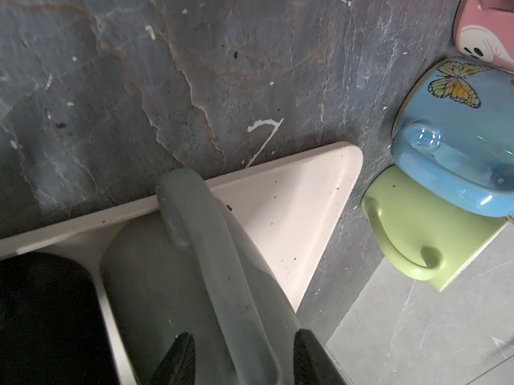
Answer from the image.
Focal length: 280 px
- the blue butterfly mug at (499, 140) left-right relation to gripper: Right
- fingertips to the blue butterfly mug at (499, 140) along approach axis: 0.115 m
